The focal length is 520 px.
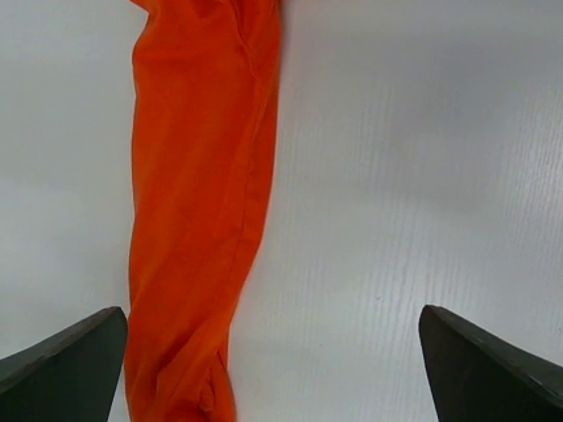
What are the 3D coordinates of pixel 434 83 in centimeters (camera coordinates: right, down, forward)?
(10.0, -8.2, 34.4)

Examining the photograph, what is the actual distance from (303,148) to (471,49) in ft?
0.42

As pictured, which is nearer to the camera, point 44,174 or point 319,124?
point 319,124

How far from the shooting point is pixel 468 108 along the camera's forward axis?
339mm

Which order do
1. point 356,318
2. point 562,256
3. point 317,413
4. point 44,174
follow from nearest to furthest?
point 562,256 < point 356,318 < point 317,413 < point 44,174

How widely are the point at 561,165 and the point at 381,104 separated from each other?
0.394ft

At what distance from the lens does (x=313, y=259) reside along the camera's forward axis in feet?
1.31

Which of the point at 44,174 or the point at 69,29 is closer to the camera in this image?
the point at 69,29

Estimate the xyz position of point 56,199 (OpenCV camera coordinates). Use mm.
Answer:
(-208, -10, 473)

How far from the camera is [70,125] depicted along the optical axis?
0.45 metres

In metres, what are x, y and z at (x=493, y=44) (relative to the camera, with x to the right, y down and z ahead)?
(0.131, -0.102, 0.328)

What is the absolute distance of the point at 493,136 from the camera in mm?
337

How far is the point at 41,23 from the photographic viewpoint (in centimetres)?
43.7

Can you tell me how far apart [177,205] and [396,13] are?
0.670 feet

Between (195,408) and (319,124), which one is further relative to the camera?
(195,408)

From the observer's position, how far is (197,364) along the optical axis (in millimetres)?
430

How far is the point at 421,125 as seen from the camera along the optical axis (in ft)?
1.15

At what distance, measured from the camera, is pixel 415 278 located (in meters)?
0.37

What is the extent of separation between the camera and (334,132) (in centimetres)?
37.2

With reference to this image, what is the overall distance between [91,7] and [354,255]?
284 mm

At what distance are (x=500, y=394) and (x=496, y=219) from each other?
0.27 meters

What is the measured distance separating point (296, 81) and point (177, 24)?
3.60 inches

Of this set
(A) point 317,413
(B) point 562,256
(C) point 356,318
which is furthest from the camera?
(A) point 317,413
